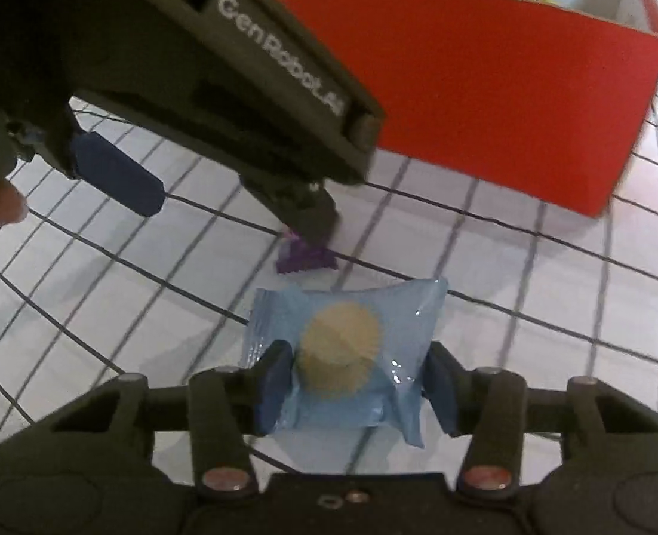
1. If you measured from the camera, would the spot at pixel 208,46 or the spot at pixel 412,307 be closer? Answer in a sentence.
Comparing the spot at pixel 208,46 and the spot at pixel 412,307, the smaller distance from the camera belongs to the spot at pixel 208,46.
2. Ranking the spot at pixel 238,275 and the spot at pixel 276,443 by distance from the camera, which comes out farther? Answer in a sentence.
In terms of distance to the camera, between the spot at pixel 238,275 and the spot at pixel 276,443 the larger belongs to the spot at pixel 238,275.
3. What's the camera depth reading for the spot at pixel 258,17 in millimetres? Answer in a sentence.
The z-distance from the camera to the spot at pixel 258,17 is 67 millimetres.
